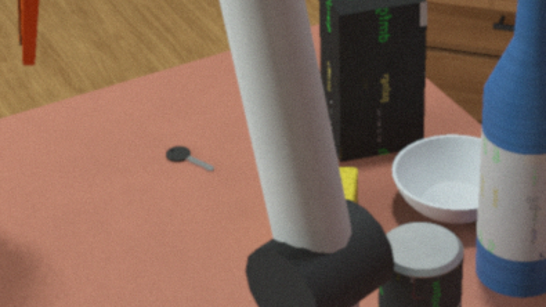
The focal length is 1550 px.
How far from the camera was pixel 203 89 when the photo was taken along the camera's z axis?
1.626 meters

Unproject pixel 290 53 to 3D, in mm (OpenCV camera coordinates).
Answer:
(12, -67, 1042)

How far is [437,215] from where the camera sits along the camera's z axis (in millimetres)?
1393

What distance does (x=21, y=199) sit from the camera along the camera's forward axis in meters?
1.477

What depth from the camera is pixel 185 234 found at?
1.425 metres

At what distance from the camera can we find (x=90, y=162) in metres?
1.523

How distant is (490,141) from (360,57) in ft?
0.711

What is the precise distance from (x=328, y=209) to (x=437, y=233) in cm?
15.4

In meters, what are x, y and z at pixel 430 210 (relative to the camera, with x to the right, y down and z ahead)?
(0.141, 0.051, 1.391)

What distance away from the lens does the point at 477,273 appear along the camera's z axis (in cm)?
136.1

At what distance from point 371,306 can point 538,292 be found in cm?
14.5

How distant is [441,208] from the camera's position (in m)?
1.381

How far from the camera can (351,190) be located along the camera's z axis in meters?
1.411

